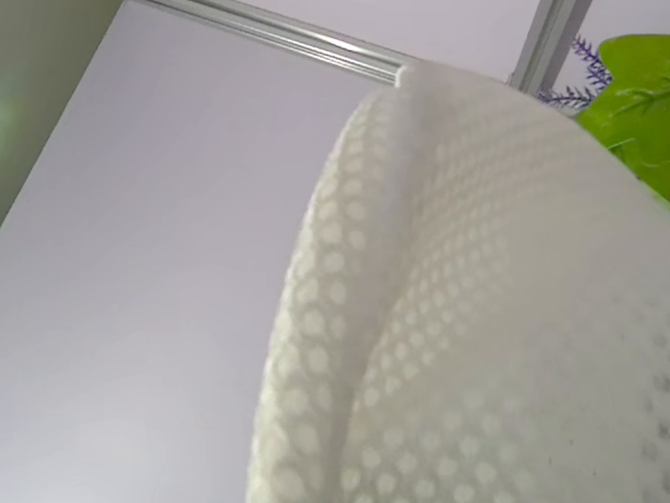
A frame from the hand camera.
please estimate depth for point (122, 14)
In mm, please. 924 millimeters
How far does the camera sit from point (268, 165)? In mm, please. 858 millimeters
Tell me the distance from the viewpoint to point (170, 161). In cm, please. 86.0 centimeters
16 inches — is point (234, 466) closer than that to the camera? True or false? false
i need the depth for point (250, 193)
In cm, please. 84.7 centimeters
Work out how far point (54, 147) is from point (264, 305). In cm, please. 34.4 centimeters
